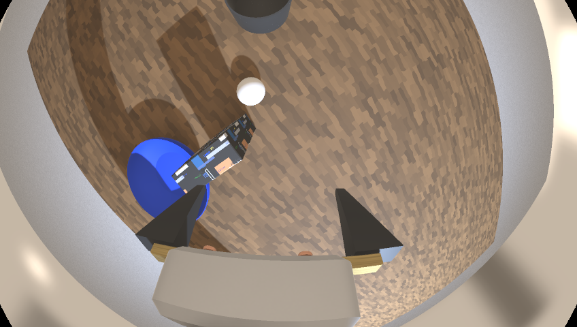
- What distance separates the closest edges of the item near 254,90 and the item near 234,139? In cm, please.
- 1.6 centimetres
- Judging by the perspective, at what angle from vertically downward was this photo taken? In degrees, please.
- 22°
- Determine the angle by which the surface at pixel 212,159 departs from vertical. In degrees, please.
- 90°
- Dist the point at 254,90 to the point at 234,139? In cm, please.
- 9.5 centimetres
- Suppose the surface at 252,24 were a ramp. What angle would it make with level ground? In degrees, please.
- 90°
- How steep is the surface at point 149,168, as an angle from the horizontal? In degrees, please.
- 31°
